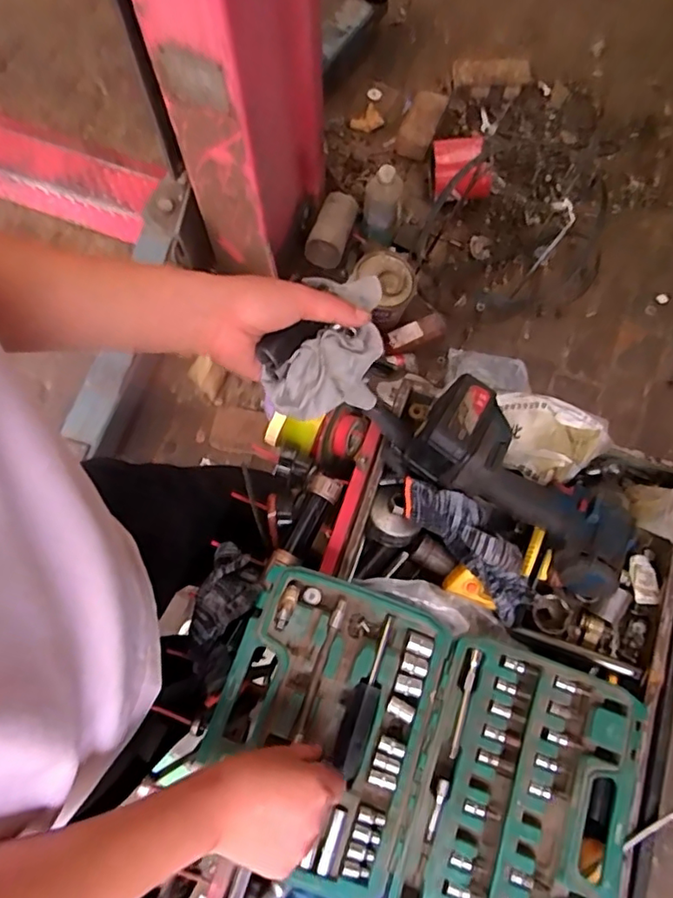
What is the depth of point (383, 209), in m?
1.449
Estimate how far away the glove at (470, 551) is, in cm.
60.1
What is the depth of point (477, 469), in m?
0.567
